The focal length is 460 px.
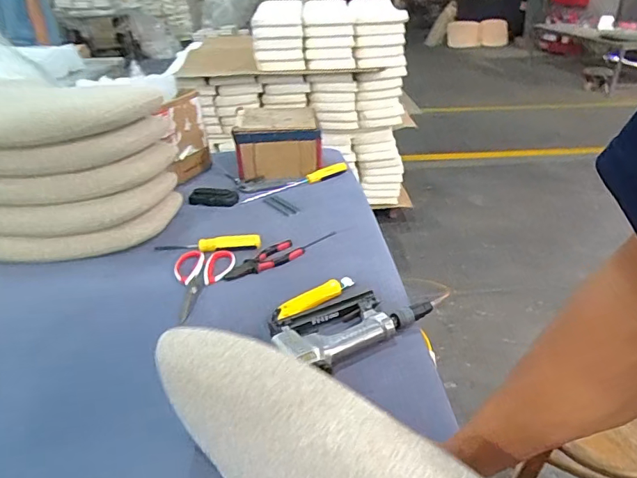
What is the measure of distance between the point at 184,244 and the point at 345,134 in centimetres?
156.5

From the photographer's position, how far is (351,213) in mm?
1048

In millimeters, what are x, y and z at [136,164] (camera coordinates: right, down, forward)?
(-324, -134, 848)

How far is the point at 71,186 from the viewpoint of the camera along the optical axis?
2.713 ft

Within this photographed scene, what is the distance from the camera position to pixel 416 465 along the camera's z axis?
11.06 inches

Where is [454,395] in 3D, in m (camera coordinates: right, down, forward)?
(0.453, 0.520, 1.517)

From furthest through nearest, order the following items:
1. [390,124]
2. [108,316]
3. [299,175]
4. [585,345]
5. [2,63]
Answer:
1. [390,124]
2. [2,63]
3. [299,175]
4. [108,316]
5. [585,345]

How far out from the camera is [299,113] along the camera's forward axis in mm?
1259

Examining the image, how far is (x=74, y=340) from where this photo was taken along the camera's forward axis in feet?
2.332

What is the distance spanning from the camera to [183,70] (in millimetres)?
2006

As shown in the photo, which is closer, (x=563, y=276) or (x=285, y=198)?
(x=285, y=198)

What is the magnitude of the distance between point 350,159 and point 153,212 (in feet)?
5.328

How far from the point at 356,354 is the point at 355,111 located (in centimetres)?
177.3

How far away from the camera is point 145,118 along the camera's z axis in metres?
0.859

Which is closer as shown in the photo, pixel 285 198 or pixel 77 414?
pixel 77 414

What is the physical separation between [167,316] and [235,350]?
398 mm

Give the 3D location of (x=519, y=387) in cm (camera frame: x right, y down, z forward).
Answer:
(16.0, 11.8, 35.9)

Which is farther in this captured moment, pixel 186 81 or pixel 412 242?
pixel 412 242

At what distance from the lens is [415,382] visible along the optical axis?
24.27 inches

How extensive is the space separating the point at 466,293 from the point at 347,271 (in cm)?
129.9

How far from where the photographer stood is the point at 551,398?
1.105 ft

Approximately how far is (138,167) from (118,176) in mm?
41

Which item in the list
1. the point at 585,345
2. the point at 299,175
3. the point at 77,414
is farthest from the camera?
the point at 299,175
